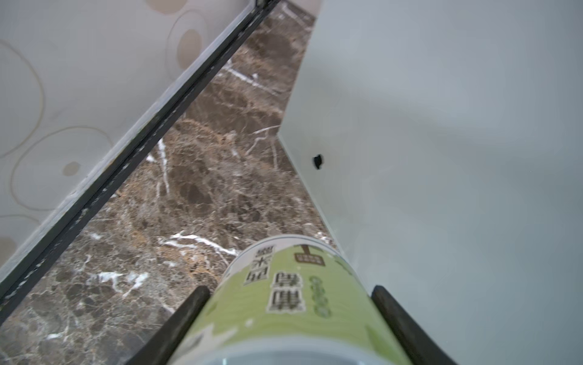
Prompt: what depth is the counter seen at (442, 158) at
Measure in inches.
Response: 4.2 inches

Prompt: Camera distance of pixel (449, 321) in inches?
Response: 5.8 inches

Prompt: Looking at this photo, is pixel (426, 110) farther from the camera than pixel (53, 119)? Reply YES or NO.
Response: NO

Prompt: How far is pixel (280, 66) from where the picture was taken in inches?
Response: 13.4 inches

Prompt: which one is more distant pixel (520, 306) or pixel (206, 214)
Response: pixel (206, 214)

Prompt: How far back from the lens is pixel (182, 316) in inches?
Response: 2.9 inches

